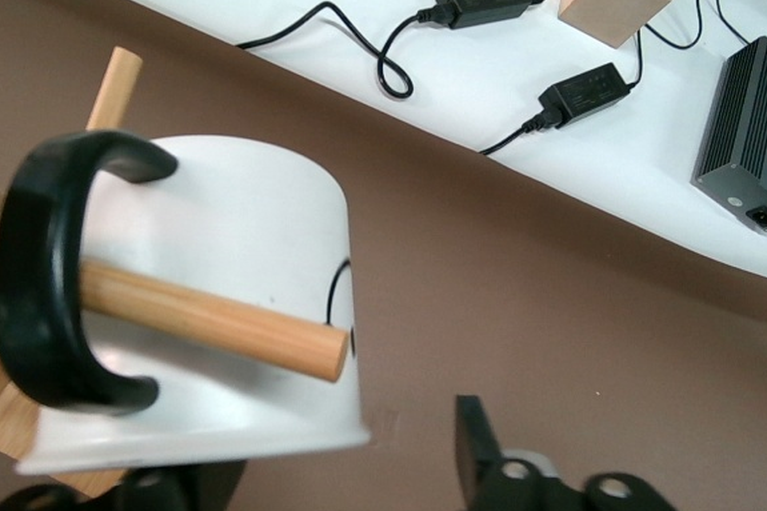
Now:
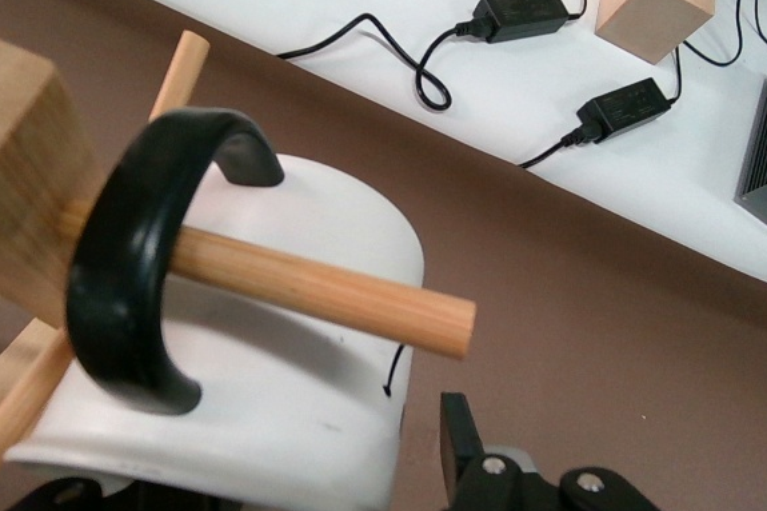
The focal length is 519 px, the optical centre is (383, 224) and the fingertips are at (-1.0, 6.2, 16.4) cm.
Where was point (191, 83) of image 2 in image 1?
[126, 96]
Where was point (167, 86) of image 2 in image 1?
[100, 101]
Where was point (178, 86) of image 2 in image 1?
[111, 101]
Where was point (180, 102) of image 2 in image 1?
[114, 117]
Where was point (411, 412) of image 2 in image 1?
[370, 395]
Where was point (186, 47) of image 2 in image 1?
[117, 63]
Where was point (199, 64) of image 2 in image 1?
[133, 78]
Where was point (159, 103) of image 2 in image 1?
[93, 117]
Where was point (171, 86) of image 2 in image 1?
[104, 101]
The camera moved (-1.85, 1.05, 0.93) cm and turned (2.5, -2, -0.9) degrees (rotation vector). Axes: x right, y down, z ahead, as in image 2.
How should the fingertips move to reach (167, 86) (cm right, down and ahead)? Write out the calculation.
Same point in image 1: (100, 101)
Lens distortion: small
With the camera's turn undone = (100, 101) rotated by (-2.5, 2, 0.9) degrees = (127, 123)
Disparity in x = 127 - 167 = -40 px
Pixels from centre = 127 - 383 = -256 px
Depth = (focal length × move right - pixels from centre × move ahead) / disparity = (519 × (-1.85) - (-256) × 0.93) / (-40) = (-960.15 - (-238.08)) / (-40) = -722.07 / (-40) = 18.1 cm
Right of the camera = (x - centre x) × depth / focal length = (167 - 383) × 18.1 / 519 = -7.5 cm
Down from the camera = (y - centre y) × depth / focal length = (86 - 224) × 18.1 / 519 = -4.8 cm
From the fingertips = (right, down, depth) - fingertips = (-7.5, -4.8, 18.1) - (-1.0, 6.2, 16.4) = (-6.5, -11.0, 1.7) cm
Between the fingers? no
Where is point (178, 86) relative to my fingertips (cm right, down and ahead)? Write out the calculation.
Same point in image 1: (111, 101)
Lens distortion: small
With the camera's turn undone = (111, 101) rotated by (-2.5, 2, 0.9) degrees = (138, 123)
Disparity in x = 138 - 178 = -40 px
Pixels from centre = 138 - 383 = -245 px
Depth = (focal length × move right - pixels from centre × move ahead) / disparity = (519 × (-1.85) - (-245) × 0.93) / (-40) = (-960.15 - (-227.85)) / (-40) = -732.3 / (-40) = 18.3 cm
Right of the camera = (x - centre x) × depth / focal length = (178 - 383) × 18.3 / 519 = -7.2 cm
Down from the camera = (y - centre y) × depth / focal length = (86 - 224) × 18.3 / 519 = -4.9 cm
From the fingertips = (right, down, depth) - fingertips = (-7.2, -4.9, 18.3) - (-1.0, 6.2, 16.4) = (-6.2, -11.1, 1.9) cm
Between the fingers? no
